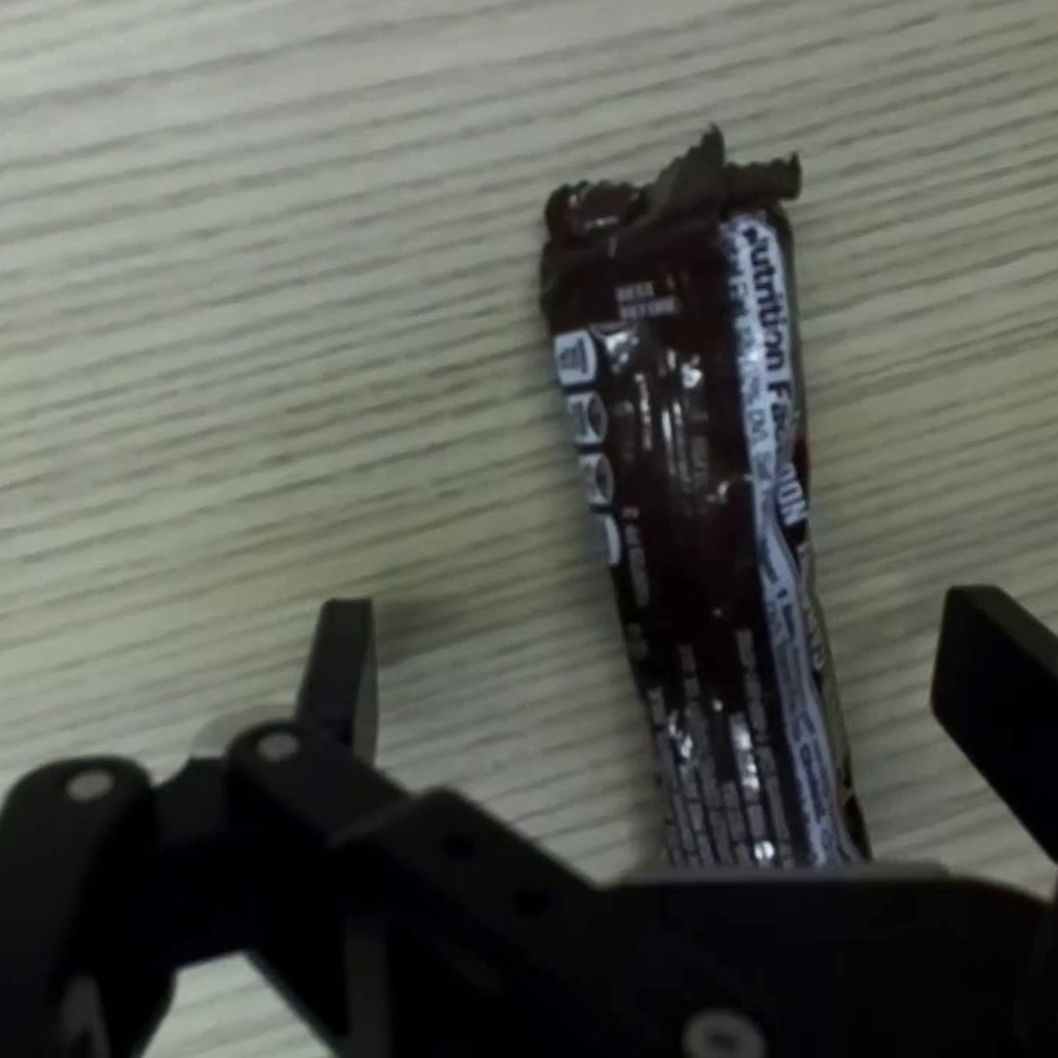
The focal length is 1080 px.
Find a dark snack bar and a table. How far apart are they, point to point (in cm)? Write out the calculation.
Dark snack bar: at (704, 559), depth ~ 14.7 cm
Table: at (21, 484), depth ~ 15.9 cm
Difference in the image plane ~ 9.9 cm
Depth difference = 15.9 - 14.7 = 1.2 cm
Distance = sqrt(difference in the image plane**2 + depth difference**2) = sqrt(9.9**2 + 1.2**2) = 10.0 cm
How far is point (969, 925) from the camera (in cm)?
9.0
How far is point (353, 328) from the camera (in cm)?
15.9
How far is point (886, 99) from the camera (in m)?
0.160
